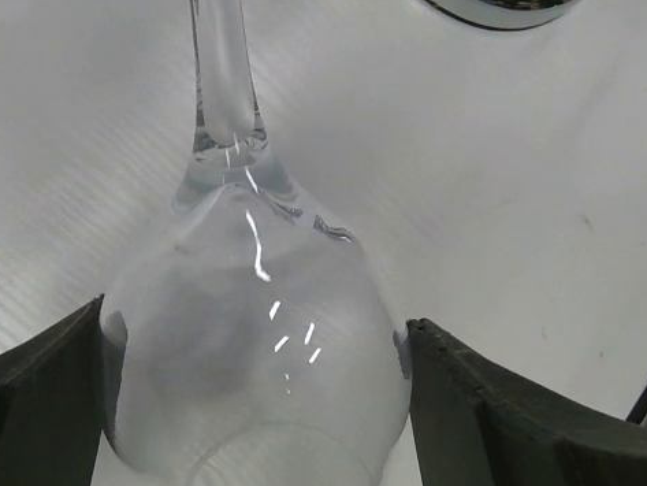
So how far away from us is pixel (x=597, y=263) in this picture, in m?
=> I'd estimate 0.277m.
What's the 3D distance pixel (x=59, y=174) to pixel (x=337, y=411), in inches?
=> About 5.8in.
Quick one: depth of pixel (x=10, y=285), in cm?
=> It's 18.4cm away.
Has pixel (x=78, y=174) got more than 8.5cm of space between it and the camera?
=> Yes.
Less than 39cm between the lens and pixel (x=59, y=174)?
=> Yes.
